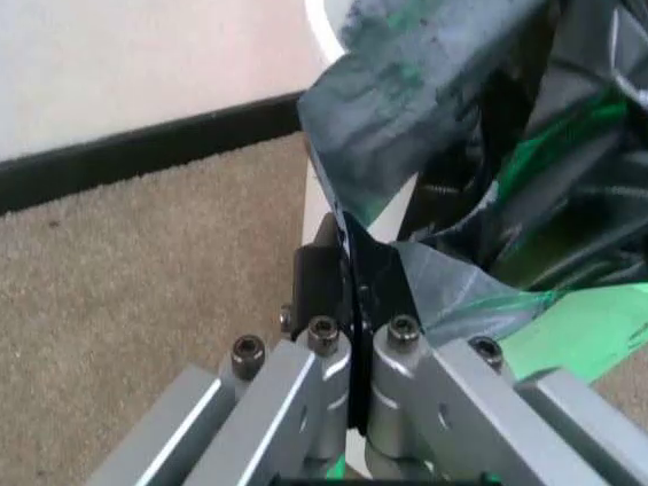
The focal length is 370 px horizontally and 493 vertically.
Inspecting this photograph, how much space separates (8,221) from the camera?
0.403 meters

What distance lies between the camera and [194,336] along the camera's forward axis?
1.247 ft

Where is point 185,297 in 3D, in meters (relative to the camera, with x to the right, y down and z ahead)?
(-0.153, 0.045, 0.402)

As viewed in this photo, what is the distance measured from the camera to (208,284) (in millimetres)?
417

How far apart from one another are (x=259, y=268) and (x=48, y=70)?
27.2cm

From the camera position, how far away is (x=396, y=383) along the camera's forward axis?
0.087m

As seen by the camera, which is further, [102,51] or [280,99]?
[280,99]

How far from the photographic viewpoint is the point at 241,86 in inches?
19.63

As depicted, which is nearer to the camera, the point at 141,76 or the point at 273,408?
the point at 273,408

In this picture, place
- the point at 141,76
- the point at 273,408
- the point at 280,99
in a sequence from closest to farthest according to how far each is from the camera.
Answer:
the point at 273,408
the point at 141,76
the point at 280,99

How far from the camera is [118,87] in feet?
1.346

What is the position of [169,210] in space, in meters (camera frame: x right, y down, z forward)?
(-0.197, -0.031, 0.460)

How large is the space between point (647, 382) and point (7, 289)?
2.331ft

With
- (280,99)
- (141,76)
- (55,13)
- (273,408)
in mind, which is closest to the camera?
(273,408)

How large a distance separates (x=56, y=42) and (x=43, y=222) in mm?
158

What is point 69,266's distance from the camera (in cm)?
39.2

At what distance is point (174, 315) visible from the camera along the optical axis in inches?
15.28

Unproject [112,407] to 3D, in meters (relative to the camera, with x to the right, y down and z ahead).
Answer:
(-0.192, 0.112, 0.328)

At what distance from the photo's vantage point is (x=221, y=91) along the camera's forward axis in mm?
487

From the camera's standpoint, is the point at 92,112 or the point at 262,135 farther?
the point at 262,135

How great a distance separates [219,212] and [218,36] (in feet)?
0.537

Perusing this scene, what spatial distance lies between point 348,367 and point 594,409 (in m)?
0.048

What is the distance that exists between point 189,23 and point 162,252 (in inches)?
7.98
